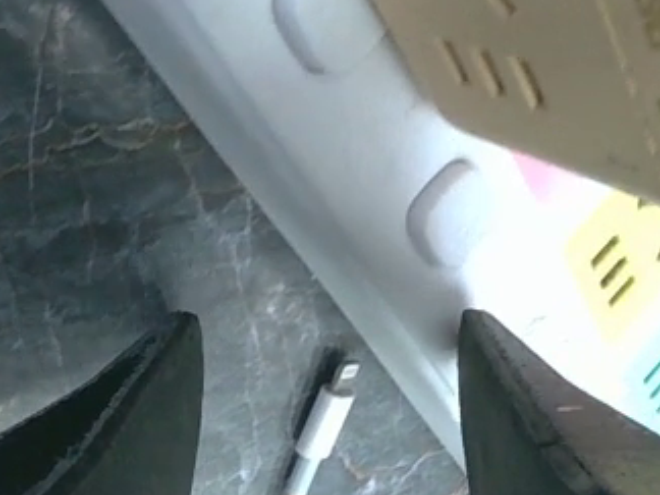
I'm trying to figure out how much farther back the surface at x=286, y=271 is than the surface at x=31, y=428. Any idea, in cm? 6.9
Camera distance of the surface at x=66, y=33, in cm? 12.6
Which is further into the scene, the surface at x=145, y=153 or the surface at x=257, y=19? surface at x=145, y=153
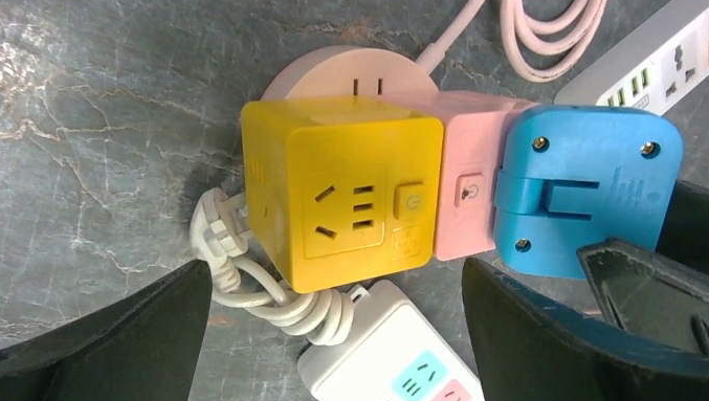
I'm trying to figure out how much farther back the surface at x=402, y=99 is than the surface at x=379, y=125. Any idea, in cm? 4.2
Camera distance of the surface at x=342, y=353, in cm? 25.3
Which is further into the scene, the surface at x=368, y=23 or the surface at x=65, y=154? surface at x=368, y=23
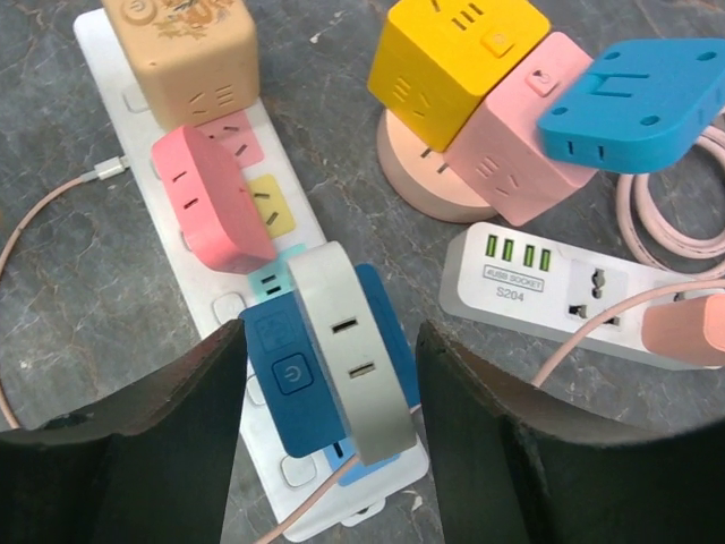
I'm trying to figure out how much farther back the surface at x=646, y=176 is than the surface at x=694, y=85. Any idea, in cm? 12.6
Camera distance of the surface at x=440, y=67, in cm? 22.3
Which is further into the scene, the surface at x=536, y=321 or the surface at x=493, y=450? surface at x=536, y=321
